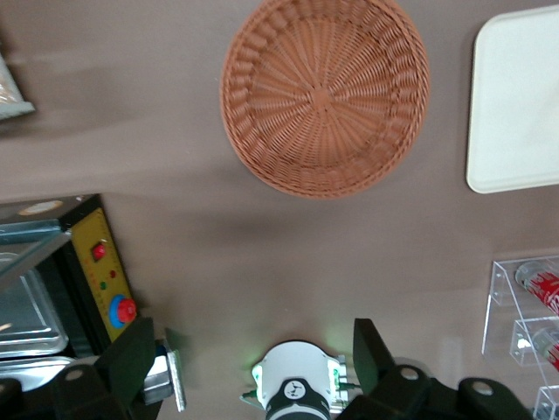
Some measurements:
Q: More than 20 centimetres between the camera and the empty basket at x=326, y=94? (Y/N)
A: Y
Q: How distant is the empty basket at x=326, y=94 from the spot at x=31, y=233?
A: 47.9 centimetres
Q: depth from camera for the spot at x=530, y=227
A: 60.8 centimetres
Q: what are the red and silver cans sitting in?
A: a clear plastic rack
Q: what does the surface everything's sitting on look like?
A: plain greyish-brown tabletop
Q: Tell me if the spot at x=31, y=233 is farther away than the spot at x=31, y=295. (Y/N)
A: N
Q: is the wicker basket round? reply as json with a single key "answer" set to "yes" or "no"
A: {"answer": "yes"}
